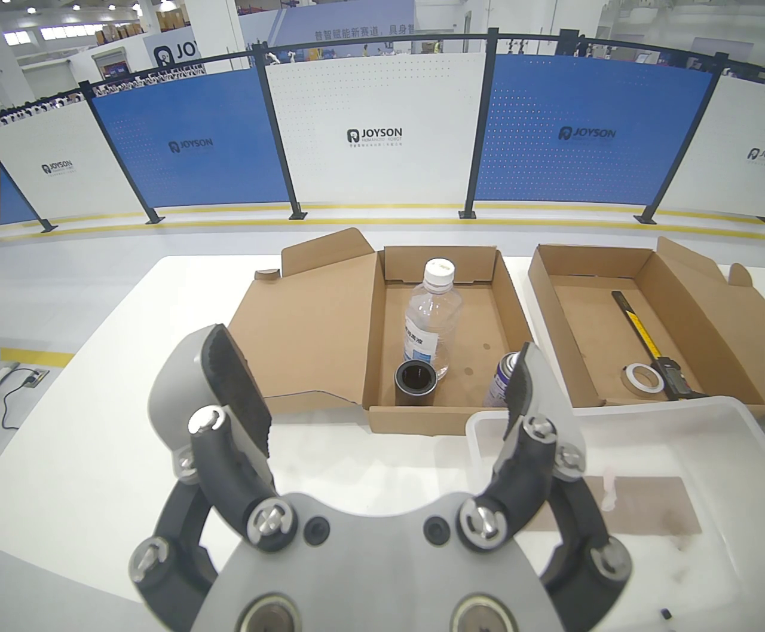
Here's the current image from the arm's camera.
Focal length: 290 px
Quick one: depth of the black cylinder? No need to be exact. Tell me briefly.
Roughly 35 cm.
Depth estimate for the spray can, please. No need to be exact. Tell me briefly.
Approximately 34 cm.
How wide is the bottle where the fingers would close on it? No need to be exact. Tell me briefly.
Close to 6 cm.
